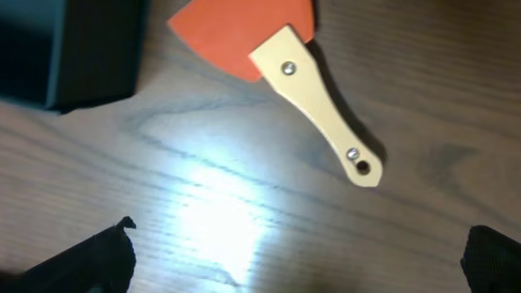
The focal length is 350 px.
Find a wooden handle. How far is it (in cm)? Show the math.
Location: (282, 59)
Edges: (268, 40), (377, 184)
Apparent span = √((377 - 268)² + (184 - 40)²) = 181 px
True span ≈ 12.9 cm
Depth = focal length · true span / apparent span = 350 · 12.9 / 181 = 24.9 cm
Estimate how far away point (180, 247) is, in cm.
28.7
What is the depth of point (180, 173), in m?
0.274
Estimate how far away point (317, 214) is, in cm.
27.4
